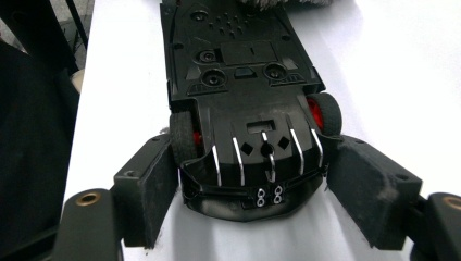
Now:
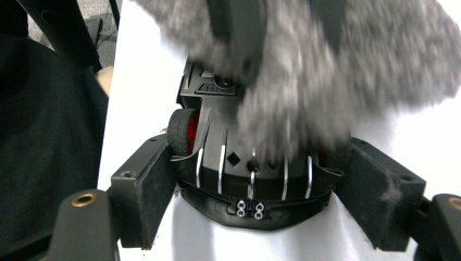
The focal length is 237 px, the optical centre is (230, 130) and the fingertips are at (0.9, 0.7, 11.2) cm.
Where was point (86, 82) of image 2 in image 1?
[60, 84]
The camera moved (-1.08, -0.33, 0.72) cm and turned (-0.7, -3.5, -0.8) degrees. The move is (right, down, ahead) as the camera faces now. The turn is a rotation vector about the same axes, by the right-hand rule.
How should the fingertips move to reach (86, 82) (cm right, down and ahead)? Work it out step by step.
Same point in image 1: (60, 84)
Lens distortion: small
Corrected for the turn = (60, 84) rotated by (0.7, 3.5, 0.8) degrees = (81, 81)
Shift in x = 81 - 86 = -5 px, too small to triangulate
Depth by eye: about 26.6 cm
Right of the camera: about -16.3 cm
Down from the camera: about -5.5 cm
From the fingertips = (right, down, depth) - fingertips = (-16.3, -5.5, 26.6) - (0.9, 0.7, 11.2) = (-17.2, -6.2, 15.4) cm
Between the fingers? no
